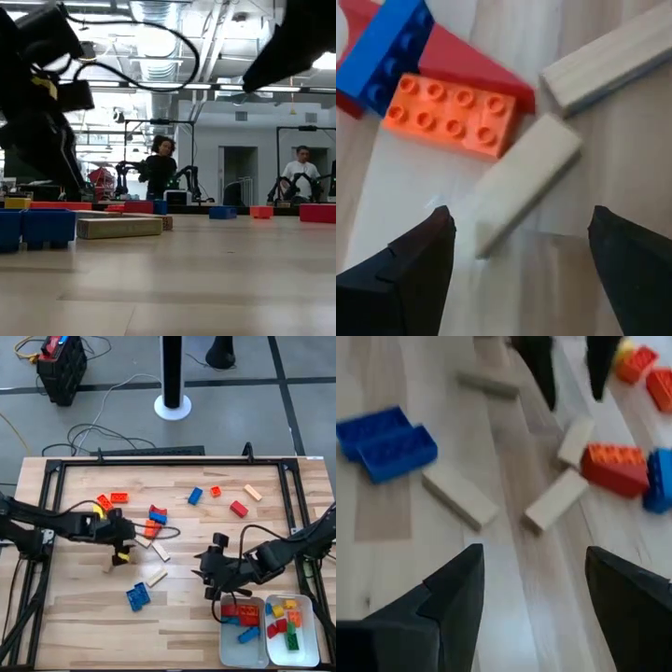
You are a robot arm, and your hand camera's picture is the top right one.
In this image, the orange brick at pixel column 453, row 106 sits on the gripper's left.
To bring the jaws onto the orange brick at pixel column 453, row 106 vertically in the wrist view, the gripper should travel 34 mm up.
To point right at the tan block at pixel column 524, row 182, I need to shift 4 mm to the right and 2 mm up.
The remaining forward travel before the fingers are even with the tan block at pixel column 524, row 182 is 35 mm.
